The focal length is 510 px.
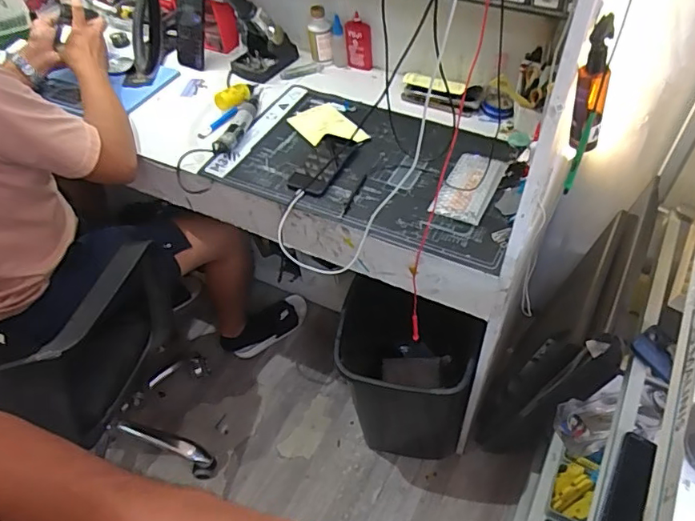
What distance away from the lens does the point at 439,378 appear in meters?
1.470

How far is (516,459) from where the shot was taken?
4.368 feet

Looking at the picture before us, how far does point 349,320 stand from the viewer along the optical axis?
152.8 cm

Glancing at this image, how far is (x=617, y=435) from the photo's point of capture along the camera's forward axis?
75.6cm

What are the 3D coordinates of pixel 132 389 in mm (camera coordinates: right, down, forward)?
(-445, 274, 1104)

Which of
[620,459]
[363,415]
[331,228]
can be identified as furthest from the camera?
[363,415]

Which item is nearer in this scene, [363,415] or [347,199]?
[347,199]

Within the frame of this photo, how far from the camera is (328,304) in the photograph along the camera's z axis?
1655 mm

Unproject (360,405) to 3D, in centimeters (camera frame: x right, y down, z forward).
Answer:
(4.4, 43.2, 148.7)

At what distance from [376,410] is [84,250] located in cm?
87.0

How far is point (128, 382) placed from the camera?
108.3 centimetres

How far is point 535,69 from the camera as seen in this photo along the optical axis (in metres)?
0.907

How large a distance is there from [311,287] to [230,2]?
33.73 inches

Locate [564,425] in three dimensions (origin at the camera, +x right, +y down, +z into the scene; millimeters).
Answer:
(443, 337, 980)

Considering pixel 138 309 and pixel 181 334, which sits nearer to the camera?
pixel 138 309

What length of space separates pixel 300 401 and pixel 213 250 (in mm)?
574

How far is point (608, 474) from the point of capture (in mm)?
720

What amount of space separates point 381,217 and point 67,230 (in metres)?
0.613

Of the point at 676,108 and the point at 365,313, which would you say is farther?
the point at 365,313

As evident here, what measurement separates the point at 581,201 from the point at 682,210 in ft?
0.727

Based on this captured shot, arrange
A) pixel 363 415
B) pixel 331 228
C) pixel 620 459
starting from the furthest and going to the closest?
pixel 363 415 → pixel 331 228 → pixel 620 459

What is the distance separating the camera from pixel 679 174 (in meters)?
0.981

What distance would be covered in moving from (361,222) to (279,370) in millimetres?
830
